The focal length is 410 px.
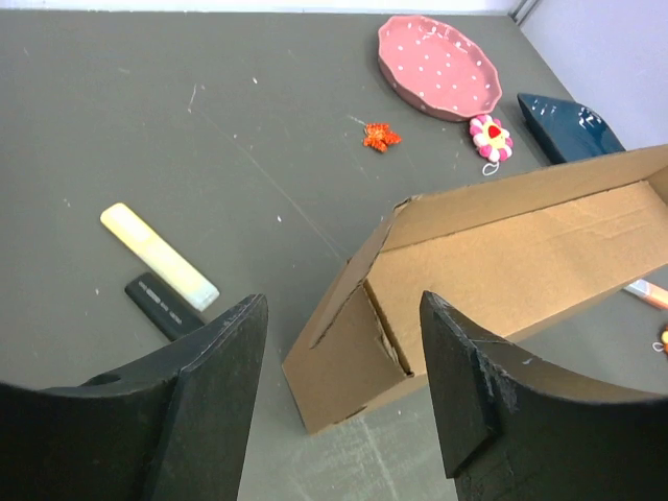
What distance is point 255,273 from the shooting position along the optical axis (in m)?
0.368

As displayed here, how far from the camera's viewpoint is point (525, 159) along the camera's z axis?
22.46 inches

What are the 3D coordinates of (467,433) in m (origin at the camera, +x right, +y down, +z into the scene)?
(0.029, 0.041, 0.091)

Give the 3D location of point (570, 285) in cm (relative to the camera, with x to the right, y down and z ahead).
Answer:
(13.0, 1.9, 22.8)

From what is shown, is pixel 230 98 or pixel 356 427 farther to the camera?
pixel 230 98

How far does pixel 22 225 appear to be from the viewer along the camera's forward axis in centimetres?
32.3

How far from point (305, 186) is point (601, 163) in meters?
0.277

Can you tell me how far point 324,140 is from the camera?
46.6cm

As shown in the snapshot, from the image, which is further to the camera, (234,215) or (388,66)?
(388,66)

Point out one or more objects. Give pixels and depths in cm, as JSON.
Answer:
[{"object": "yellow highlighter", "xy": [159, 270], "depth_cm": 33.2}]

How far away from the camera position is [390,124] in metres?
0.514

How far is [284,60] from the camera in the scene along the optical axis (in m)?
0.506

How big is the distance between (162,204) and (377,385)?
0.269 meters

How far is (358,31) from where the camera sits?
57.9 cm

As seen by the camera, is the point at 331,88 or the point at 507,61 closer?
the point at 331,88

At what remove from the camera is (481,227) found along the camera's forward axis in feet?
0.747

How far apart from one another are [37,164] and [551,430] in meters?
0.425

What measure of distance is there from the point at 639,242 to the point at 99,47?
520 millimetres
